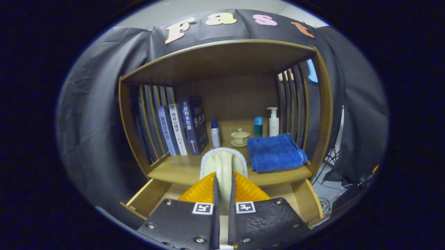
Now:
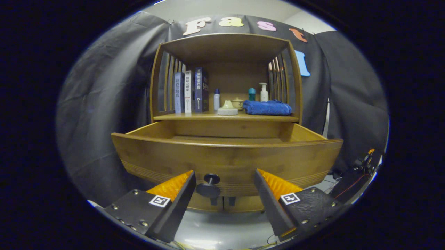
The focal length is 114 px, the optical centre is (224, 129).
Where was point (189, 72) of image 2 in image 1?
[174, 106]
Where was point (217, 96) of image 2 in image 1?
[215, 130]
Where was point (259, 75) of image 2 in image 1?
[268, 91]
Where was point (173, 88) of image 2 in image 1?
[160, 129]
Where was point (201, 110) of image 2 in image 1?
[198, 153]
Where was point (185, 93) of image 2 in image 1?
[175, 134]
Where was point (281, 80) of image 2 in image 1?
[298, 108]
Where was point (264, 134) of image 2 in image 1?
hidden
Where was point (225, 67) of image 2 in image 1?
[222, 86]
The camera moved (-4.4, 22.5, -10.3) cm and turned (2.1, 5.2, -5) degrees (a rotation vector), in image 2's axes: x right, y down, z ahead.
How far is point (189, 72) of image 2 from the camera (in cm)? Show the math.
In image 1: (174, 106)
Lens distortion: too large to triangulate
Depth by eye ≈ 49.3 cm
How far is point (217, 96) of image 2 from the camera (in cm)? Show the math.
In image 1: (215, 130)
Lens distortion: too large to triangulate
Depth by eye ≈ 58.3 cm
